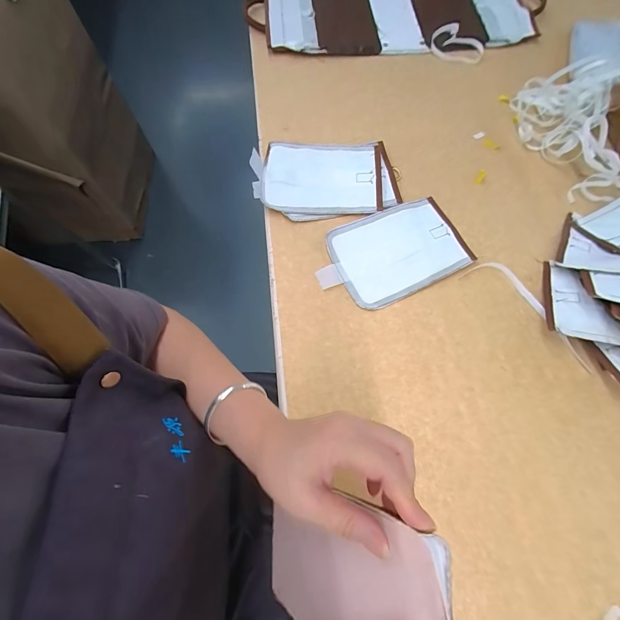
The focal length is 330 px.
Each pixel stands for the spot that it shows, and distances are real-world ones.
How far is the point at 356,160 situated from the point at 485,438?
423 millimetres

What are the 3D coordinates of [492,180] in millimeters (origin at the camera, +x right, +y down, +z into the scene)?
(279, -199, 507)

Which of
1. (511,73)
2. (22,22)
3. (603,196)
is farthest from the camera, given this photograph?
(22,22)

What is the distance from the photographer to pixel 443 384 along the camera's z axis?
0.405 metres

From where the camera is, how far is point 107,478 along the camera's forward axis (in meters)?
0.191

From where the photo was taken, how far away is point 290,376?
0.404 meters

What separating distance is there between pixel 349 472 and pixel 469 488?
0.199 meters

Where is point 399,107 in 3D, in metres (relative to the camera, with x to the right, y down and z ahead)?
(0.152, -0.345, 0.564)

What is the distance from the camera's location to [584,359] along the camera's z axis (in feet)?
1.358

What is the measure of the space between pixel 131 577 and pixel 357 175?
50.6 centimetres

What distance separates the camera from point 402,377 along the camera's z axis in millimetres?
407

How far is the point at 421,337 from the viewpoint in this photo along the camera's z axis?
16.89 inches

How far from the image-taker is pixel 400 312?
0.440 m

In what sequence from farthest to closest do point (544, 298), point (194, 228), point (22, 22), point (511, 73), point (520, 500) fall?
point (194, 228) → point (22, 22) → point (511, 73) → point (544, 298) → point (520, 500)

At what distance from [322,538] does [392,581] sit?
0.239 ft

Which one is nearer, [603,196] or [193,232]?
[603,196]

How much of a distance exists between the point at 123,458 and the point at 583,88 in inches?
29.39

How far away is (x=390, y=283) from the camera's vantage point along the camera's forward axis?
0.450 metres

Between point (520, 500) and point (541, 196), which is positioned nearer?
point (520, 500)

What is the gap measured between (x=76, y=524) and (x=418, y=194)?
1.728 ft

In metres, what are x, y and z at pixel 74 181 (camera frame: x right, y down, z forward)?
(-0.719, -0.393, 1.010)

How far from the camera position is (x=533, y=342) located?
0.424 meters
